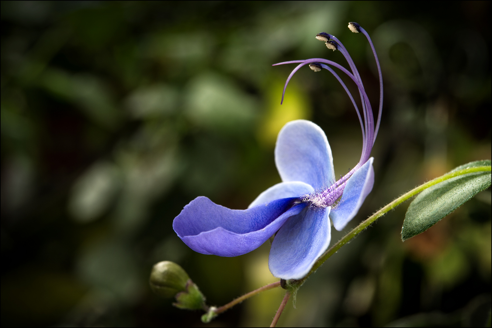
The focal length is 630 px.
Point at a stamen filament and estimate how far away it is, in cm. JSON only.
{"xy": [380, 82], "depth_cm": 7.4}
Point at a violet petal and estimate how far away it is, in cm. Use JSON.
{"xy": [300, 243], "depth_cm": 6.9}
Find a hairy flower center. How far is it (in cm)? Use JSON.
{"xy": [328, 193], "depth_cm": 7.2}
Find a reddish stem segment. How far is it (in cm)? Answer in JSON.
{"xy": [246, 297], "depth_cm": 7.7}
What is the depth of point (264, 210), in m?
0.070
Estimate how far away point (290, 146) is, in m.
0.081
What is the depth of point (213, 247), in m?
0.065
